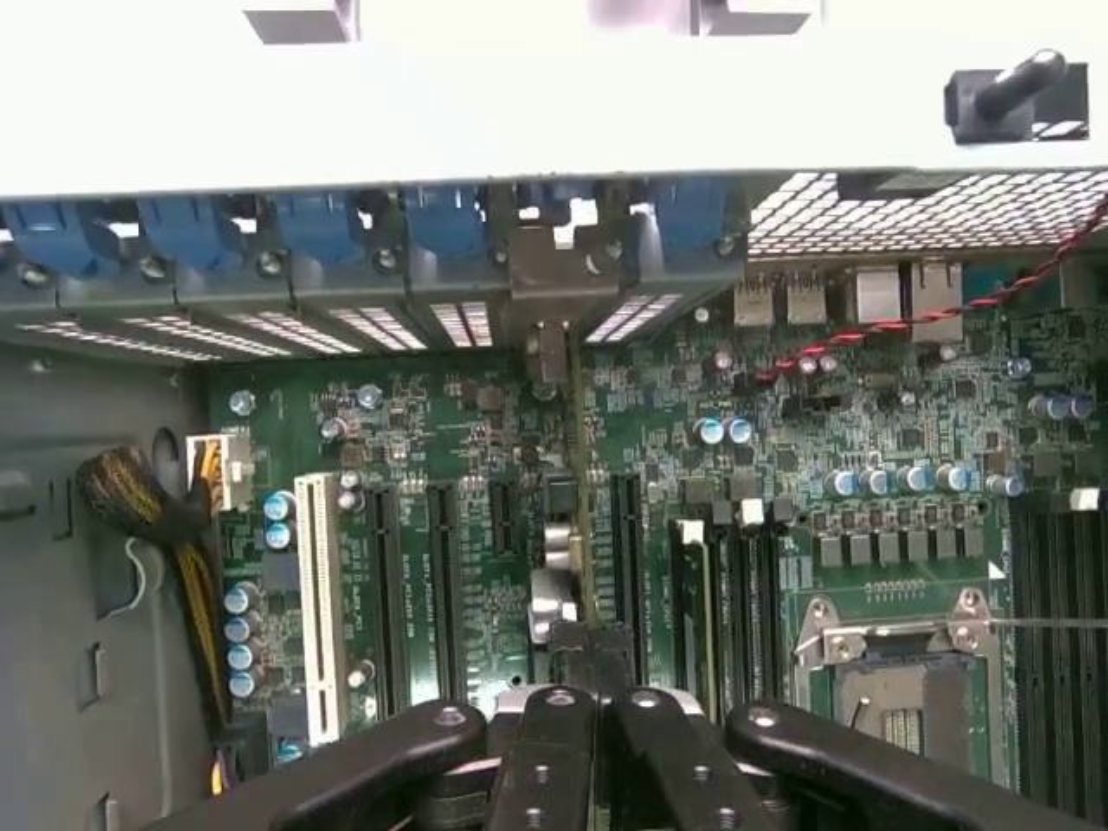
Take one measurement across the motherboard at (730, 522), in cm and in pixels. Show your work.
Actual span ≈ 26.6 cm
Edges: (251, 507), (1012, 532)
Span in pixels = √((1012 − 251)² + (532 − 507)²) = 761 px
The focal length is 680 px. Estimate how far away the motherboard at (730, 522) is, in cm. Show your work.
Distance from the camera = focal length × actual span / span in pixels = 680 × 26.6 / 761 = 23.8 cm
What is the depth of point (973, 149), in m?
0.09
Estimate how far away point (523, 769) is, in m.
0.08
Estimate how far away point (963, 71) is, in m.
0.09
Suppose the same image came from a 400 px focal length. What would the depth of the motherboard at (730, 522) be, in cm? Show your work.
Distance from the camera = focal length × actual span / span in pixels = 400 × 26.6 / 761 = 14.0 cm
